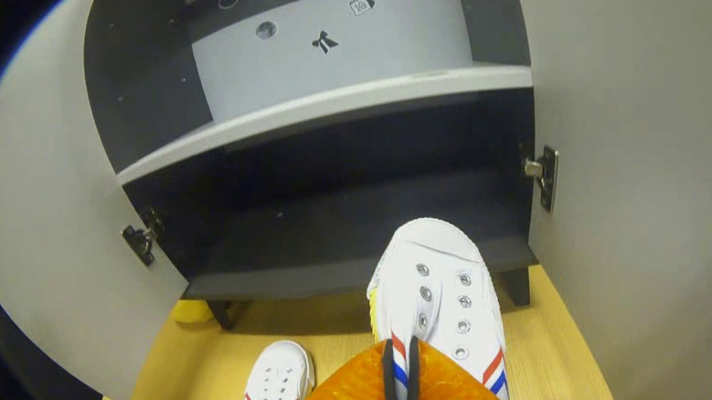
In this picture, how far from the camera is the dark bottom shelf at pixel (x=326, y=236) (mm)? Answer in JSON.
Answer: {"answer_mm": 383}
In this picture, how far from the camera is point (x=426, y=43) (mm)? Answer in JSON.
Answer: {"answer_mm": 412}
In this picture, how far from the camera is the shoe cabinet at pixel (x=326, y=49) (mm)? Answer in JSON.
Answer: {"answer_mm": 434}
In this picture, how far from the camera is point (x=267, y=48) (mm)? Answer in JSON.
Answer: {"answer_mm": 435}
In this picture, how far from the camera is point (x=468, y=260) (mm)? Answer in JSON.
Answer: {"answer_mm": 161}
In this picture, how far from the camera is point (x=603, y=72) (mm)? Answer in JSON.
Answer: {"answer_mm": 101}
